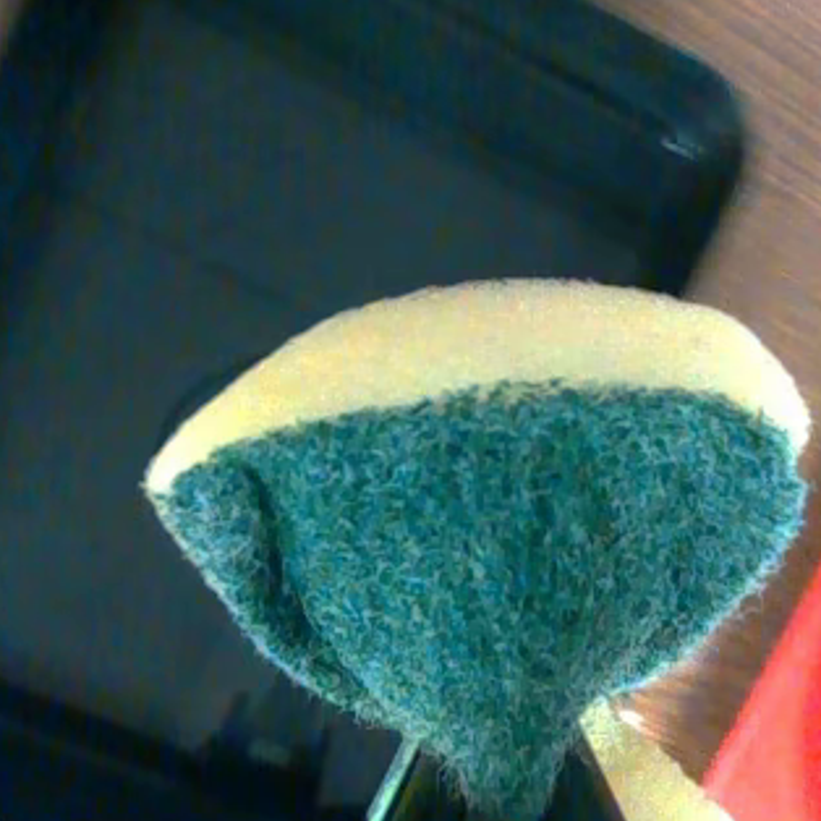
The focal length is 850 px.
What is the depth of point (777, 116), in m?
0.275
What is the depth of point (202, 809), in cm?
27.2
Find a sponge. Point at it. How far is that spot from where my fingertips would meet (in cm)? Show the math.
Where the fingertips would meet: at (501, 749), depth ≈ 9.5 cm
Sponge: at (477, 498), depth ≈ 6.6 cm
Ahead = object depth − fingertip depth = 6.6 − 9.5 = -2.9 cm
Right of the fingertips ≈ -0.2 cm
Down from the fingertips ≈ -3.0 cm
Total distance = √(ahead² + right² + down²) = √((-2.9)² + (-0.2)² + (-3.0)²) = 4.2 cm
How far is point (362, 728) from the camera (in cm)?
27.9
